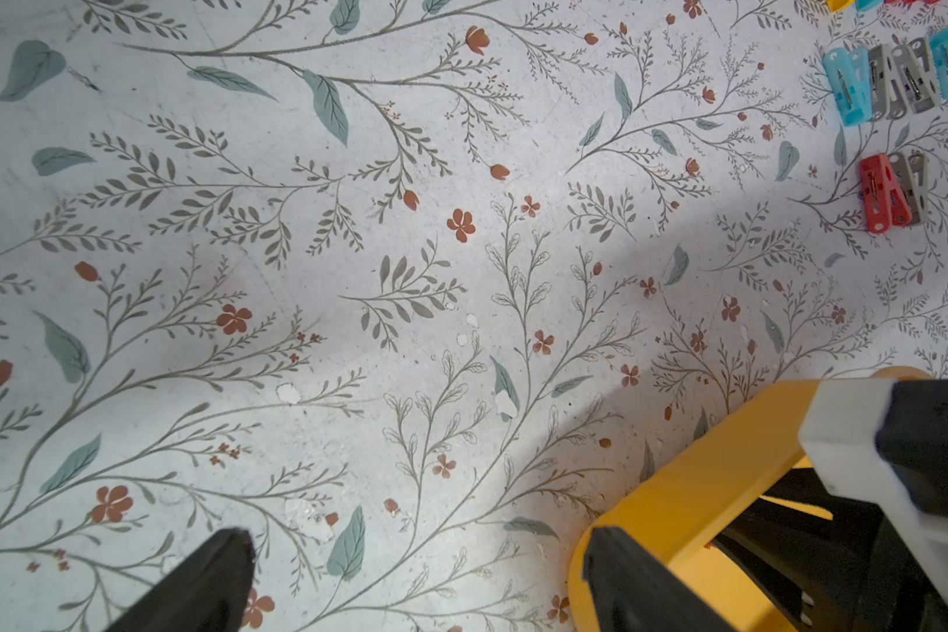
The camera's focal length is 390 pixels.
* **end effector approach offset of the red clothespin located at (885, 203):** 0.252 m
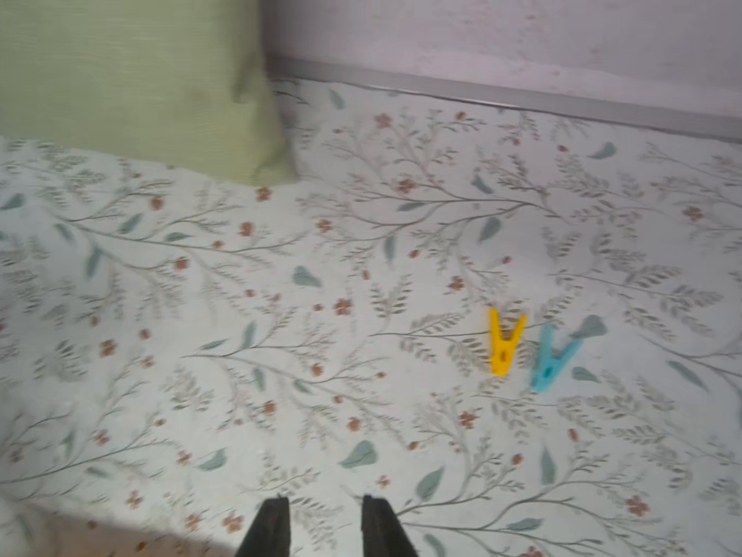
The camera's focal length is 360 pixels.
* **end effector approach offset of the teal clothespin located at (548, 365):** 0.192 m
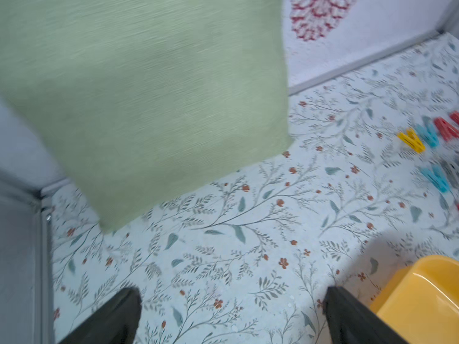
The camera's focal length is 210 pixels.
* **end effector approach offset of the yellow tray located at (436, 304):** 0.145 m
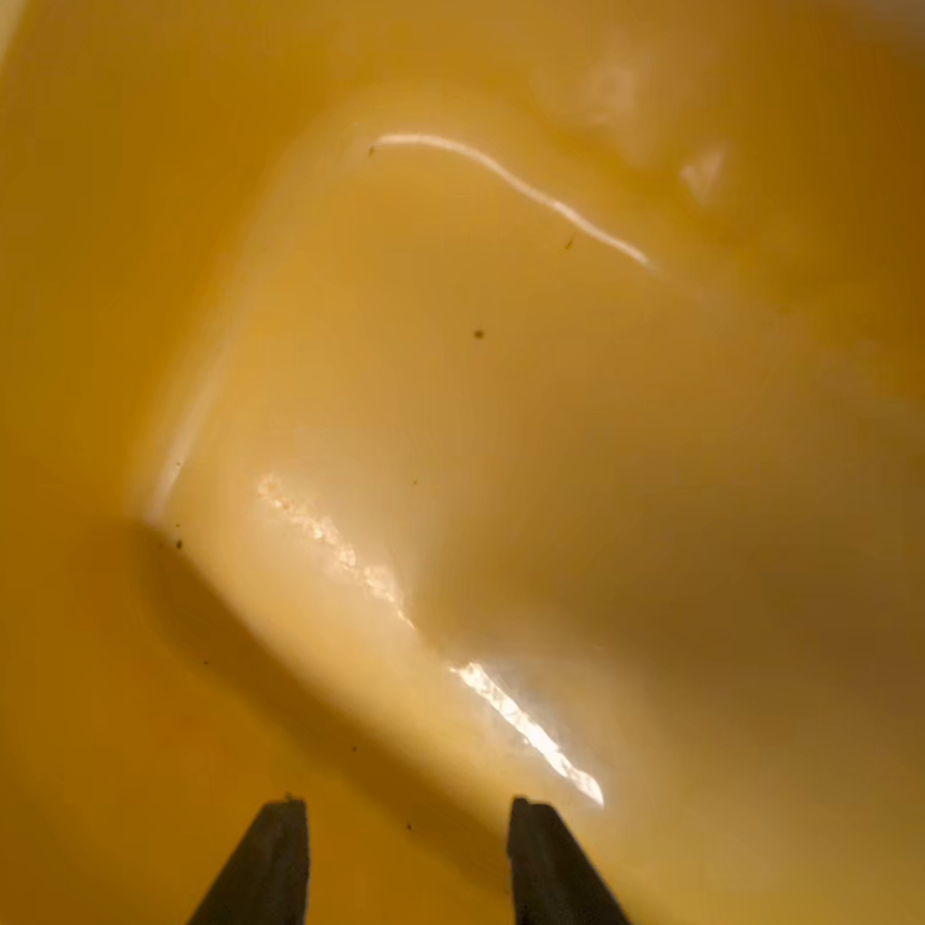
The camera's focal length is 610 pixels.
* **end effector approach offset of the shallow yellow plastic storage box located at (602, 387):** 0.059 m
